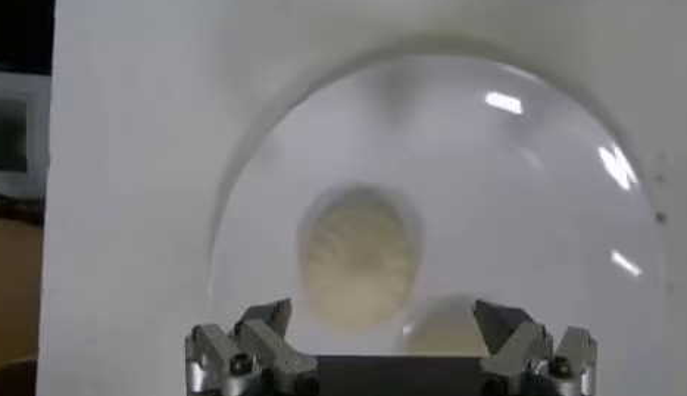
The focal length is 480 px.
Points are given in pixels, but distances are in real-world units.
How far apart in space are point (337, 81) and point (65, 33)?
7.36 inches

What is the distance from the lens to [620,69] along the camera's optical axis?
334 mm

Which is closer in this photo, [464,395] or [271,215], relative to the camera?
[464,395]

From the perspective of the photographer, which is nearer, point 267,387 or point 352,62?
point 267,387

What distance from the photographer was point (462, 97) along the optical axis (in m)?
0.321

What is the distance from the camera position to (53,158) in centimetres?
32.7

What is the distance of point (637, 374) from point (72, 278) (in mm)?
399

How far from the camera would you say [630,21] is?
335mm

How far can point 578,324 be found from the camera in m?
0.333

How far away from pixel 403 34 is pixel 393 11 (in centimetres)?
1.8

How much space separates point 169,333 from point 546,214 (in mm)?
271

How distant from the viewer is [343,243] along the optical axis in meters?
0.327

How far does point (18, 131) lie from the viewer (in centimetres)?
81.0

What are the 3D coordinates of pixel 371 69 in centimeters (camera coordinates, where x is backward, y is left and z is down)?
(-31.5, -1.9, -8.4)

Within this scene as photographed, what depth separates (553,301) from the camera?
332mm

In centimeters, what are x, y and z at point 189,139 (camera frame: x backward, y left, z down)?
(-32.8, 10.4, -4.0)

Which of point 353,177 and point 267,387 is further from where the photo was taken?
point 353,177

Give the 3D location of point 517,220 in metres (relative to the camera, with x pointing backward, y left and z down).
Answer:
(-0.331, -0.121, 0.015)

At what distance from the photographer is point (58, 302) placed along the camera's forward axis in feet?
1.076

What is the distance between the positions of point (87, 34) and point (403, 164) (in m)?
0.230

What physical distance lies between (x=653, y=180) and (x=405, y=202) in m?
0.181
